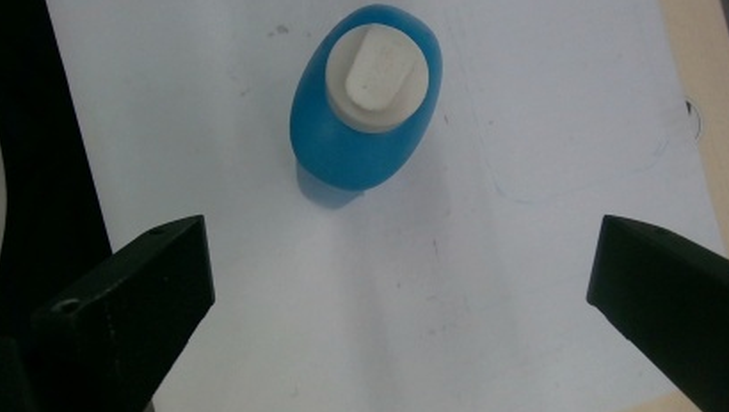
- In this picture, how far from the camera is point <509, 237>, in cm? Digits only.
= 32.4
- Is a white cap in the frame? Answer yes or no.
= Yes
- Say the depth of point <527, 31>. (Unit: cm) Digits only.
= 33.2
